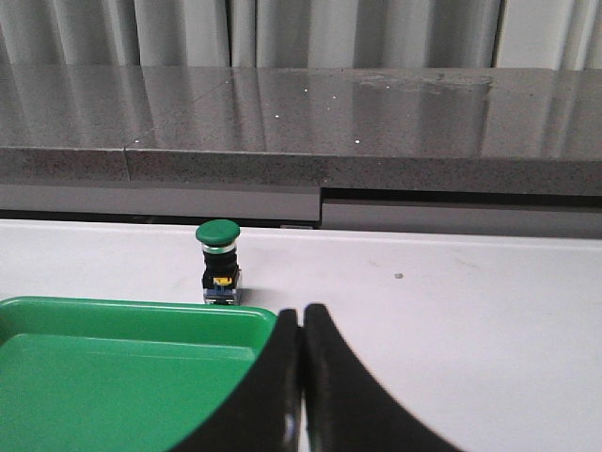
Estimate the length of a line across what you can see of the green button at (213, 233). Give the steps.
Physical size ~ 3.7 cm
Edges: (196, 233), (239, 233)
Size in the image = 239 - 196 = 43 px
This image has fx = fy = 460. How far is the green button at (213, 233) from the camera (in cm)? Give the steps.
Depth = focal length * physical size / size in the image = 460 * 3.7 / 43 = 39.6 cm
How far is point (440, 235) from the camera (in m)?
0.54
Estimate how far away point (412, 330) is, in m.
0.40
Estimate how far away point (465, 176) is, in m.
0.50
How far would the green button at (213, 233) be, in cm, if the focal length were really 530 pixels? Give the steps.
Depth = focal length * physical size / size in the image = 530 * 3.7 / 43 = 45.6 cm
